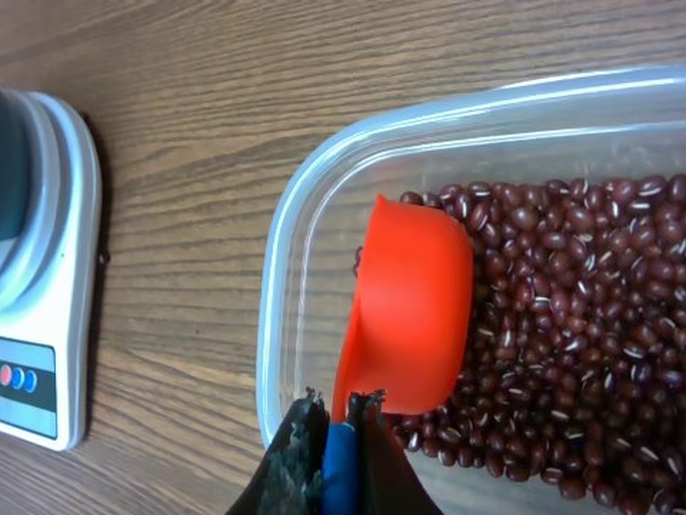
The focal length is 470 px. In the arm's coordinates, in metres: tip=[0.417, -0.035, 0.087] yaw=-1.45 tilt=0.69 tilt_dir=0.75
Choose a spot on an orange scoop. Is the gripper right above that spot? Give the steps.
Orange scoop: pixel (412, 299)
Where the gripper would land: (398, 400)
Offset right in the picture ≈ 0.006 m
Offset up in the picture ≈ 0.025 m
Picture right, in the arm's axes = (cos(yaw), sin(yaw)) = (cos(-1.45), sin(-1.45)) = (0.121, -0.993)
Picture up, in the arm's axes = (-sin(yaw), cos(yaw)) = (0.993, 0.121)
Move = offset right × picture right + offset up × picture up = 0.006 × (0.121, -0.993) + 0.025 × (0.993, 0.121) = (0.026, -0.003) m
Goal = tip + move = (0.417, -0.035) + (0.026, -0.003) = (0.443, -0.038) m
Length of the move = √(0.026² + (-0.003)²) = 0.026 m
Lined up (within 0.02 m)? 0.026 ≥ 0.02, so no
